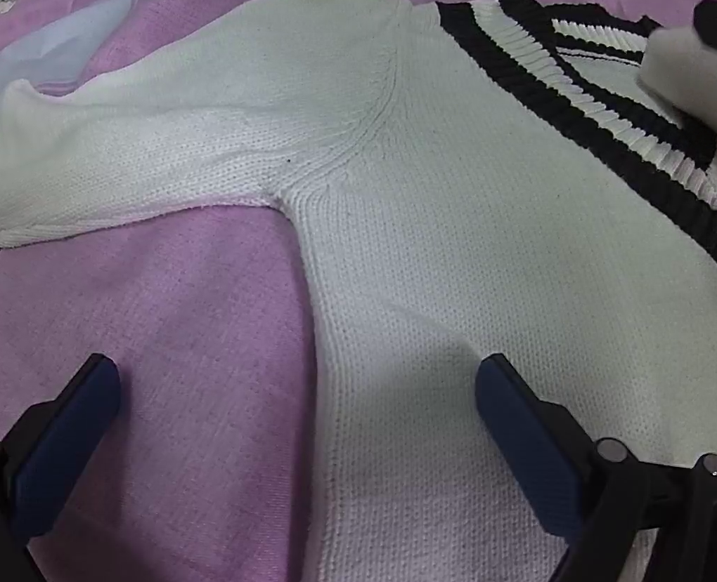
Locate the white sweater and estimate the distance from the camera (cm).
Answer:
[442,270], 12.3 cm

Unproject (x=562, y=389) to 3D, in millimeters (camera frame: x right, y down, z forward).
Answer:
(56, 28, 108)

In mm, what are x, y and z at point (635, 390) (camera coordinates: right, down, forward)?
(82, 31, 106)

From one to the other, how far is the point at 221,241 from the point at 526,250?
0.094 m

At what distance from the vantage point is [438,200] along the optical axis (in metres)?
0.135

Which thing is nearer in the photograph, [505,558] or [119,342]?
[505,558]

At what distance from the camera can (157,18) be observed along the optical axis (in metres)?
0.198

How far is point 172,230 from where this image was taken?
0.417 feet

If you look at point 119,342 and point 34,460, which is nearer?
point 34,460

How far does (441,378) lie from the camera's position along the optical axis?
10.9 cm

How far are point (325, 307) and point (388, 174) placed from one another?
2.03 inches

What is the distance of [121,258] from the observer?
124 mm

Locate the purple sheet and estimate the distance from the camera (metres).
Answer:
[133,340], 0.109 metres

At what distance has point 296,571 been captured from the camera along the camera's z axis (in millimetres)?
88

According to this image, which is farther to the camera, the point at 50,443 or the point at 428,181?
the point at 428,181

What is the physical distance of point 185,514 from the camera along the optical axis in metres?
0.088

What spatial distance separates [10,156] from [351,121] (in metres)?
0.153

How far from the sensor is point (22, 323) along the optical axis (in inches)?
4.55

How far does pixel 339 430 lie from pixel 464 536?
4.2 cm
